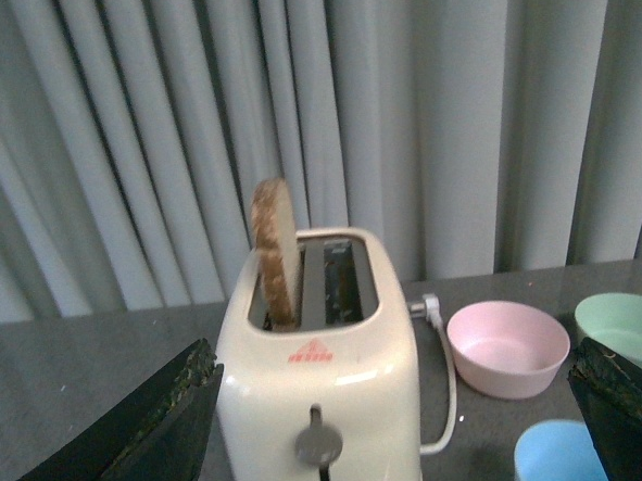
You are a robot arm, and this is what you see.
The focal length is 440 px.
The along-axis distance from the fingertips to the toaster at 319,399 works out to 8.1 cm.
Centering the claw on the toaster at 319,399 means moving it 2.5 cm to the left and 11.4 cm down.
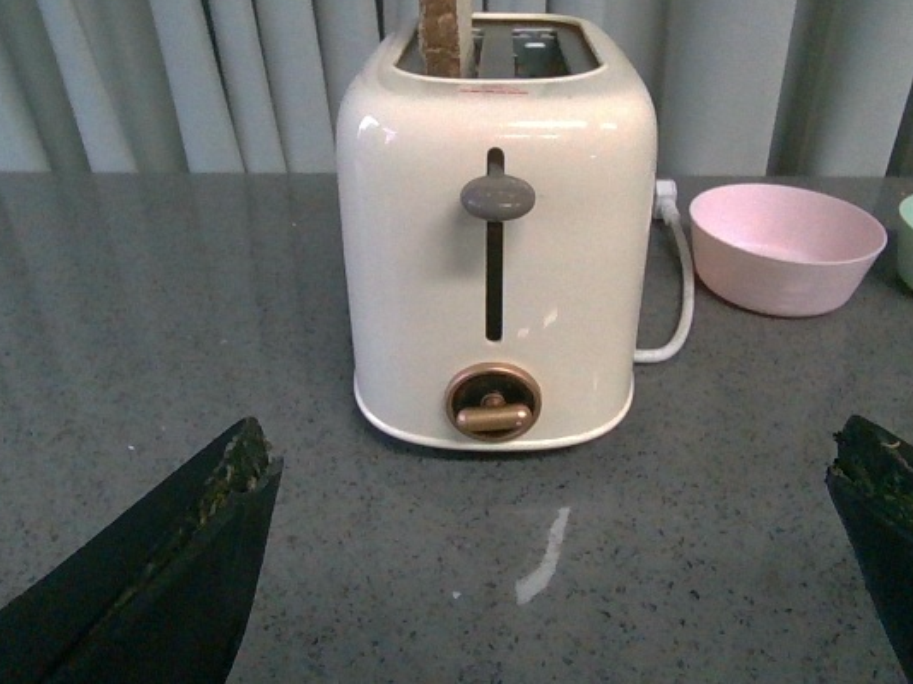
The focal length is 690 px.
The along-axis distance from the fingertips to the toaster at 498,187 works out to 12.8 cm.
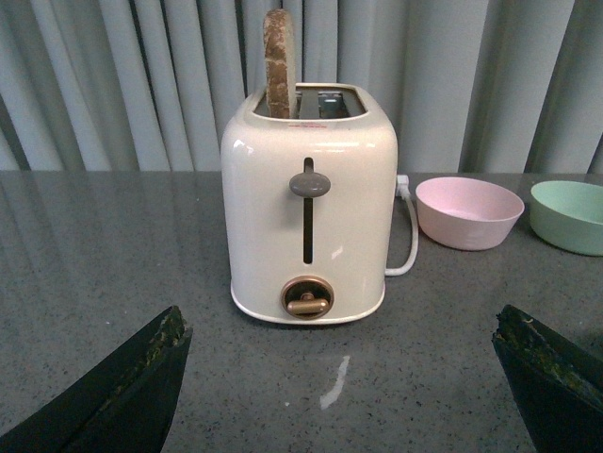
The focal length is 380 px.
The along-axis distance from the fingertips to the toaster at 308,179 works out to 12.8 cm.
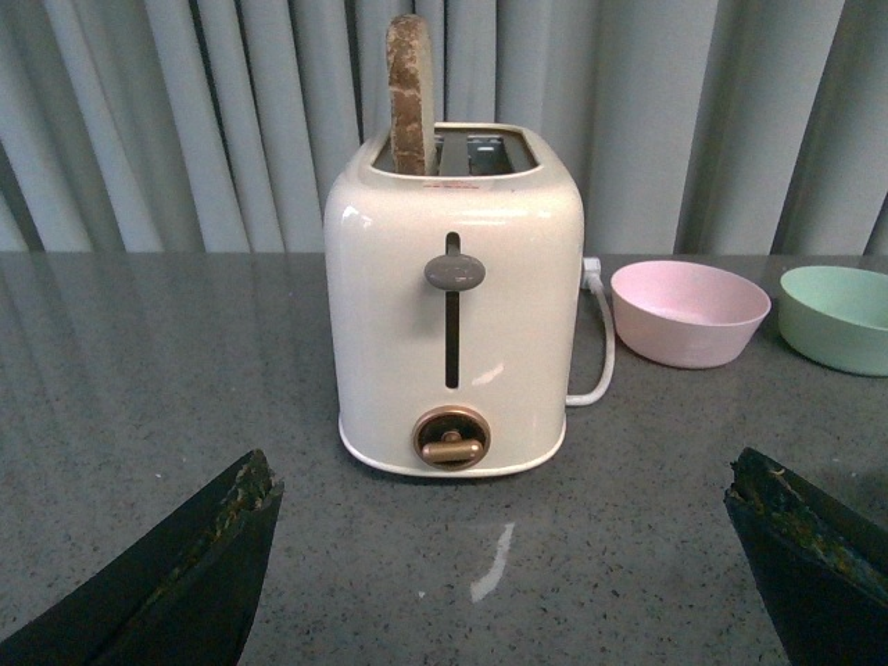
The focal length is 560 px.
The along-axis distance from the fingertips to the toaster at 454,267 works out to 12.7 cm.
